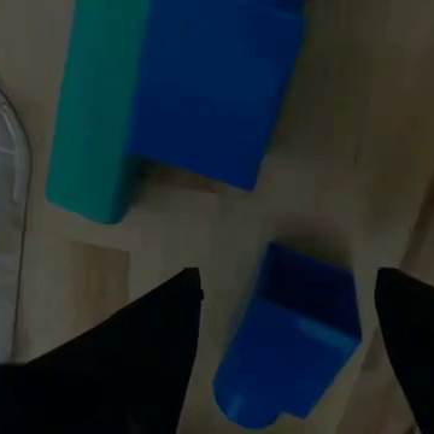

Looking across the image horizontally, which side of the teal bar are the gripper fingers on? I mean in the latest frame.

right

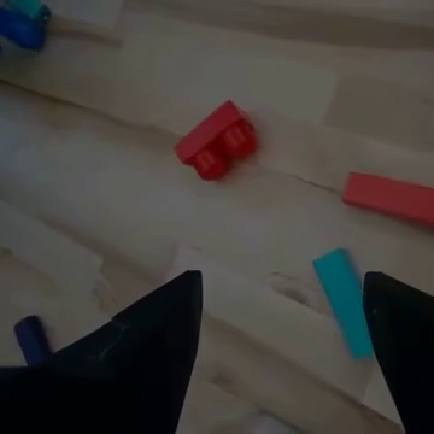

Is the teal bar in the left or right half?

right

